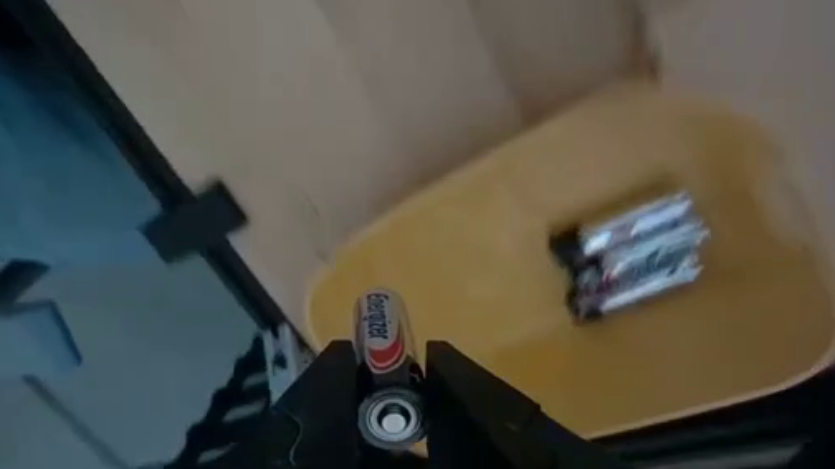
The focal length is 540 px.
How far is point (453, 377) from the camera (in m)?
0.09
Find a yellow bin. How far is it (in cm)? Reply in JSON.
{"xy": [720, 344], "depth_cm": 18.3}
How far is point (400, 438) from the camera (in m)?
0.09
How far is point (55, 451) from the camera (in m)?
2.05
